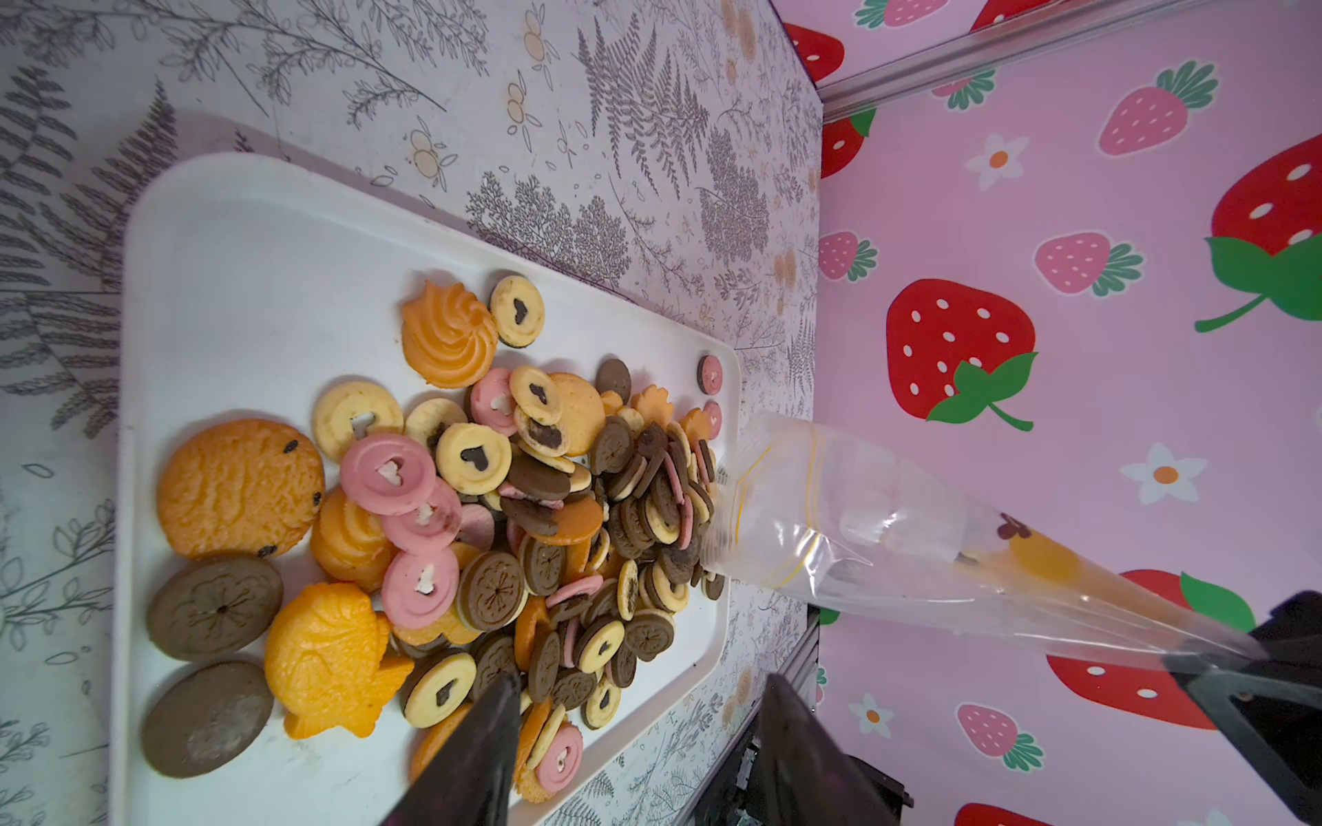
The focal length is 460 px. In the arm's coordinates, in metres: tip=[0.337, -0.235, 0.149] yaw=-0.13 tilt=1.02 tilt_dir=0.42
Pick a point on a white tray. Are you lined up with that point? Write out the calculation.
White tray: at (273, 268)
Spot straight below the gripper: (376, 581)
Gap right in the picture ≈ -0.025 m
Gap up in the picture ≈ 0.100 m
Picture right, in the arm's axes = (cos(yaw), sin(yaw)) = (cos(-0.13), sin(-0.13)) = (0.992, -0.130)
Picture up, in the arm's axes = (-sin(yaw), cos(yaw)) = (0.130, 0.992)
Move = gap right * picture right + gap up * picture up = -0.025 * (0.992, -0.130) + 0.100 * (0.130, 0.992) = (-0.012, 0.102) m
Goal = tip + move = (0.337, -0.235) + (-0.012, 0.102) = (0.325, -0.133) m
Distance to move = sqrt((-0.012)^2 + 0.102^2) = 0.103 m
Lined up (within 0.02 m)? 0.103 >= 0.02, so no
